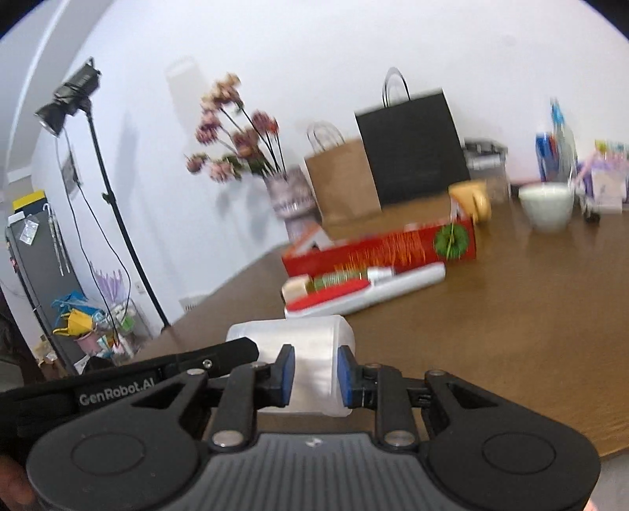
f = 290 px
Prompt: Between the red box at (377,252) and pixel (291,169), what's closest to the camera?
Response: Looks like the red box at (377,252).

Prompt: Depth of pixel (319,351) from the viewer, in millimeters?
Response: I'd estimate 141 mm.

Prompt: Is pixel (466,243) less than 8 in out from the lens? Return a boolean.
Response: false

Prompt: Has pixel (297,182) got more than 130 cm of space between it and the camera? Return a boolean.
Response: false

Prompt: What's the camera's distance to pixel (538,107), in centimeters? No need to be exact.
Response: Depth: 54 cm.

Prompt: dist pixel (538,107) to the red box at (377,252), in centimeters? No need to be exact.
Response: Around 71 cm.

